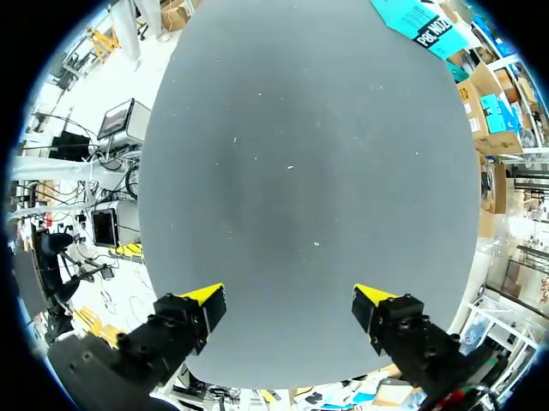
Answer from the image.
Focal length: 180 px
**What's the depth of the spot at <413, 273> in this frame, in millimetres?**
238 millimetres

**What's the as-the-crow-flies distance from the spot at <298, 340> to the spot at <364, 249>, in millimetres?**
170 millimetres

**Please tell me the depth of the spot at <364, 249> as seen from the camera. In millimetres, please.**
224 millimetres

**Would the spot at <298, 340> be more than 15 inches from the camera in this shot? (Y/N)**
N

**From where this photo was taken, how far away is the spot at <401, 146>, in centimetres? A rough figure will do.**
21 centimetres

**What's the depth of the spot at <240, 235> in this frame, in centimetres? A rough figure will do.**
21 centimetres

